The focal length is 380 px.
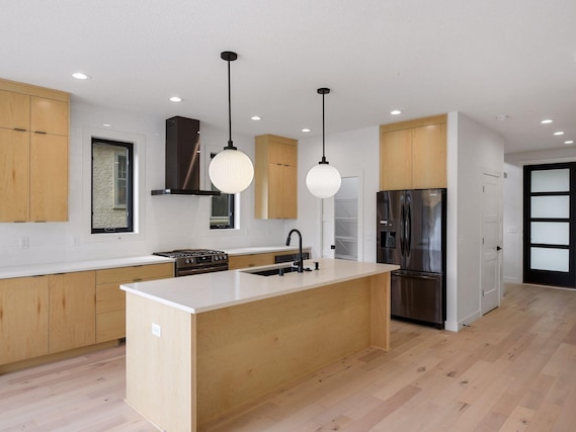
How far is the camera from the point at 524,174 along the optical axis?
771 cm

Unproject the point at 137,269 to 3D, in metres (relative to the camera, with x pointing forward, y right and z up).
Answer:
(4.21, -1.65, -0.59)

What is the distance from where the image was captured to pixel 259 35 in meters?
2.70

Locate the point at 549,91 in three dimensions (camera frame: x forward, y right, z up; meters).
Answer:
(3.88, 2.65, 1.26)

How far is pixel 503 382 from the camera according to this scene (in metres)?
3.28

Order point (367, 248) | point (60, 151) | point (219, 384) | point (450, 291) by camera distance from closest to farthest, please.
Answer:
1. point (219, 384)
2. point (60, 151)
3. point (450, 291)
4. point (367, 248)

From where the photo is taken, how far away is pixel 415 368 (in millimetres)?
3560

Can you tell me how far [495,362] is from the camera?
12.2ft

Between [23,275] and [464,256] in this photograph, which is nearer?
[23,275]

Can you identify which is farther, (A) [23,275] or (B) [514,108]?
(B) [514,108]

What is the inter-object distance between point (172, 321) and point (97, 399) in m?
1.17

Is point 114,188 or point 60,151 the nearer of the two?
point 60,151

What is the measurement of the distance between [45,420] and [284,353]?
1766mm

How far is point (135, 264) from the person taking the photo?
4.17 metres

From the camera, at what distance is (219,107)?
4.56 m

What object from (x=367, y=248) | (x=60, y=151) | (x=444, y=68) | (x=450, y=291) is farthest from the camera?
(x=367, y=248)

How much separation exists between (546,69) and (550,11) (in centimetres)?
112

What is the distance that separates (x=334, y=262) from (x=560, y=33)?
266cm

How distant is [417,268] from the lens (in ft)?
16.1

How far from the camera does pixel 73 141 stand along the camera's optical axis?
4.33 m

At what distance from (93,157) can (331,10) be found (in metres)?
3.47

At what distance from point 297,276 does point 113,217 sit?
2.75 metres

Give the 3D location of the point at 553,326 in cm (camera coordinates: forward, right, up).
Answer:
(496, 344, -143)
